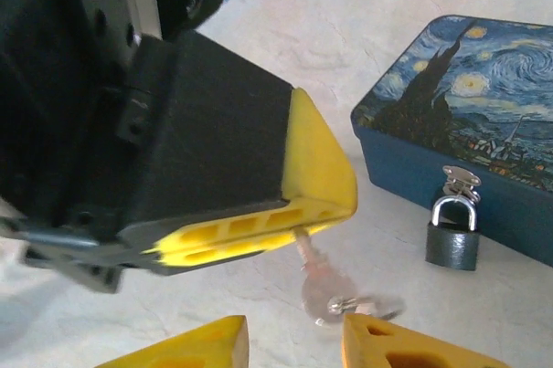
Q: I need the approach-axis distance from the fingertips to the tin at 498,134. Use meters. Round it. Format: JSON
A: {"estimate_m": 0.13}
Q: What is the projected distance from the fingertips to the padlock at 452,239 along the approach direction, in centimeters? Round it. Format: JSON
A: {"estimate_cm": 13}
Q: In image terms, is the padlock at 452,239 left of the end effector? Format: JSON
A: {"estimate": false}
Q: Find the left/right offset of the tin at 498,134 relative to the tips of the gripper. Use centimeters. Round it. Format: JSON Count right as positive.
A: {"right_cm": 12}
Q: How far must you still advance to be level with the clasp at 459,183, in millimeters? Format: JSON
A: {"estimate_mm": 133}
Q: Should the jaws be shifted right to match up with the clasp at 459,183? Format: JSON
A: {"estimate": true}
